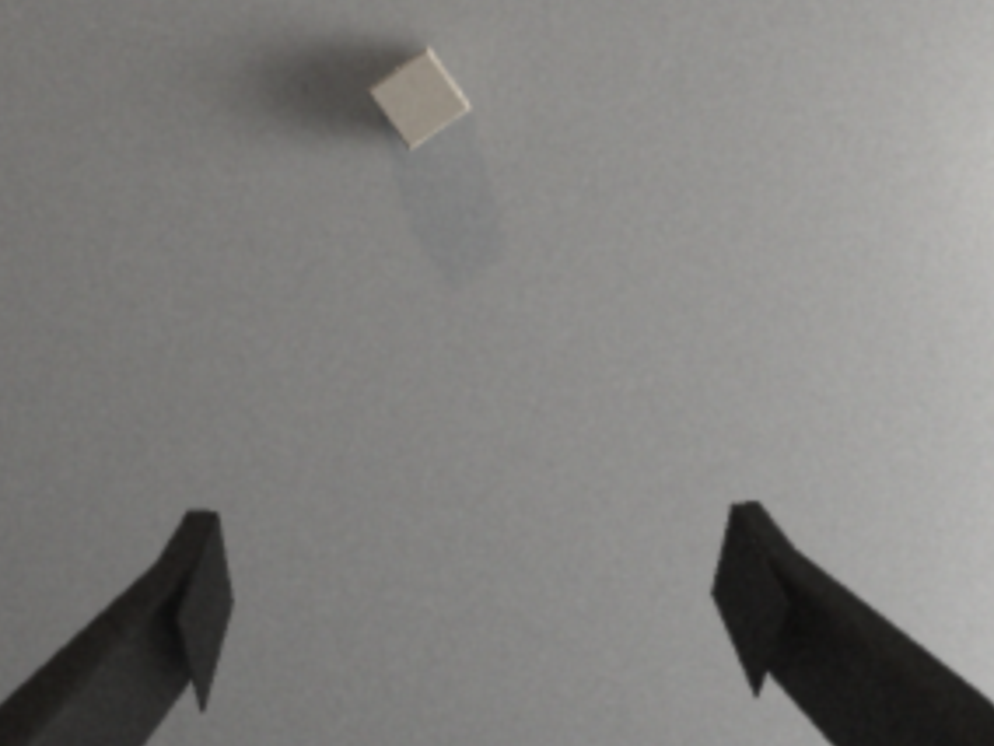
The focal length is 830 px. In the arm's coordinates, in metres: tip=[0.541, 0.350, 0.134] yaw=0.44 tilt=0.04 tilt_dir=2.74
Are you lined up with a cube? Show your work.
Cube: pixel (418, 99)
Spot straight below the gripper: (458, 243)
Offset right in the image ≈ -0.016 m
Offset up in the image ≈ 0.066 m
Image right, in the arm's axes = (cos(yaw), sin(yaw)) = (cos(0.44), sin(0.44)) = (0.905, 0.426)
Image up, in the arm's axes = (-sin(yaw), cos(yaw)) = (-0.426, 0.905)
Move = offset right × image right + offset up × image up = -0.016 × (0.905, 0.426) + 0.066 × (-0.426, 0.905) = (-0.043, 0.053) m
Goal = tip + move = (0.541, 0.350) + (-0.043, 0.053) = (0.498, 0.403) m
Length of the move = √((-0.043)² + 0.053²) = 0.068 m
Lined up (within 0.02 m)? 0.068 ≥ 0.02, so no
